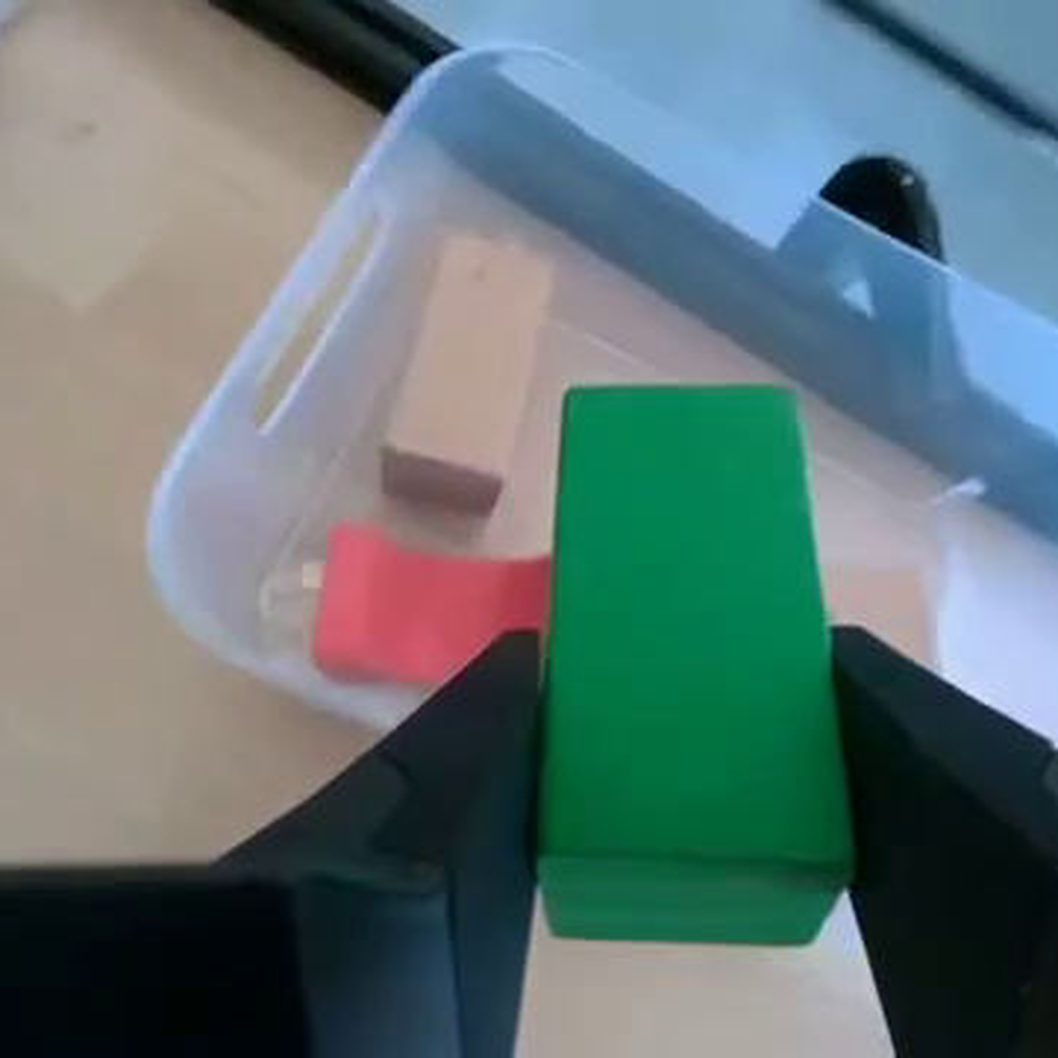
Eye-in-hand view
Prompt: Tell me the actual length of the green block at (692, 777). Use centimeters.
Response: 6.4 centimetres.

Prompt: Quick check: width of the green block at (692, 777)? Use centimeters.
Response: 2.9 centimetres.

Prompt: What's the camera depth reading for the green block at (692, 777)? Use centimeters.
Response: 9.1 centimetres.

